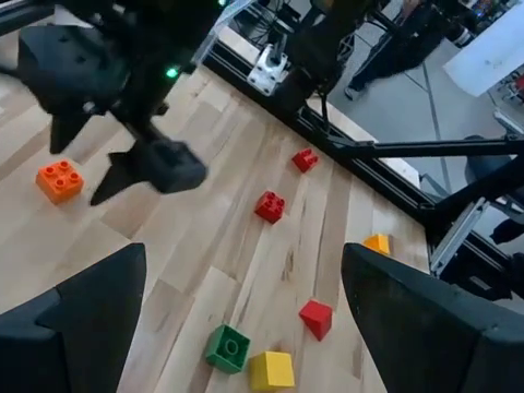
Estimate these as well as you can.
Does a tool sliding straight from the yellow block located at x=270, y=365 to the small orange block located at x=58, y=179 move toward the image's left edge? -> Yes
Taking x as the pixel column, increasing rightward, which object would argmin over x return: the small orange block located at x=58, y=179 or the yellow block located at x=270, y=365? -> The small orange block
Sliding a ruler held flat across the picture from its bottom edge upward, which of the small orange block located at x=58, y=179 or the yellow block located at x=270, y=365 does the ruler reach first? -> The yellow block
